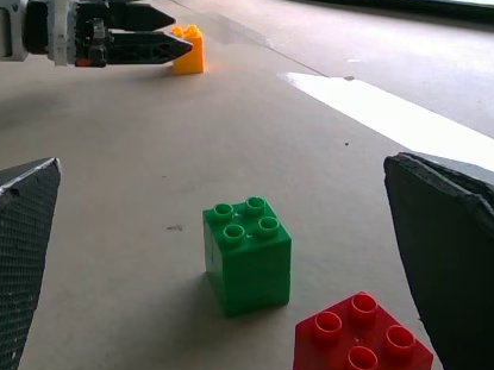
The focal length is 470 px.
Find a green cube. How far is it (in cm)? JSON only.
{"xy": [247, 243], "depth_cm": 19.8}
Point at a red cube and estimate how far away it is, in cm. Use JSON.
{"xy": [355, 357], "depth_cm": 14.4}
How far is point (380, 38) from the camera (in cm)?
51.4
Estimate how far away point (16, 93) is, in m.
0.452
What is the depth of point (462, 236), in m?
0.071
